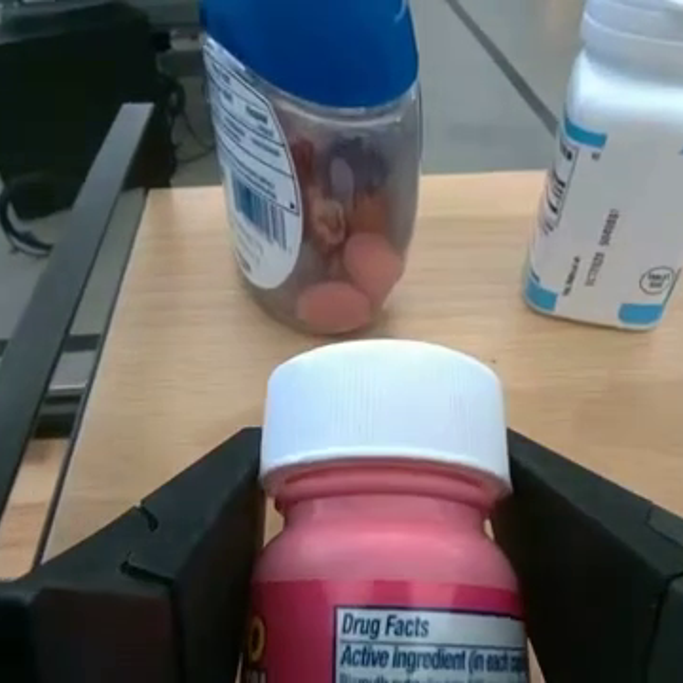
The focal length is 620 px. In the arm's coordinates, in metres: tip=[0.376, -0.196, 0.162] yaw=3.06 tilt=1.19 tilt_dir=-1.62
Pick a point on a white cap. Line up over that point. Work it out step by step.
White cap: at (384, 406)
Going straight down, the gripper lands at: (383, 523)
Offset right in the picture ≈ 0.000 m
Offset up in the picture ≈ -0.014 m, after correcting for the viewing angle (in raw pixels, the point is above the landing spot)
Picture right, in the arm's axes = (cos(yaw), sin(yaw)) = (cos(3.06), sin(3.06)) = (-0.997, 0.082)
Picture up, in the arm's axes = (-sin(yaw), cos(yaw)) = (-0.082, -0.997)
Move = offset right × picture right + offset up × picture up = 0.000 × (-0.997, 0.082) + (-0.014) × (-0.082, -0.997) = (0.001, 0.014) m
Target = tip + move = (0.376, -0.196) + (0.001, 0.014) = (0.377, -0.182) m
Distance to move = √(0.001² + 0.014²) = 0.014 m
Lined up to begin with (within 0.02 m)? 0.014 < 0.02, so yes
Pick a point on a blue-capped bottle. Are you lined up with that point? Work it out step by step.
Blue-capped bottle: at (319, 154)
Going straight down, the gripper lands at: (383, 523)
Offset right in the picture ≈ -0.008 m
Offset up in the picture ≈ 0.054 m
Picture right, in the arm's axes = (cos(yaw), sin(yaw)) = (cos(3.06), sin(3.06)) = (-0.997, 0.082)
Picture up, in the arm's axes = (-sin(yaw), cos(yaw)) = (-0.082, -0.997)
Move = offset right × picture right + offset up × picture up = -0.008 × (-0.997, 0.082) + 0.054 × (-0.082, -0.997) = (0.004, -0.054) m
Target = tip + move = (0.376, -0.196) + (0.004, -0.054) = (0.380, -0.250) m
Distance to move = √(0.004² + (-0.054)²) = 0.054 m
Lined up (within 0.02 m)? 0.054 ≥ 0.02, so no
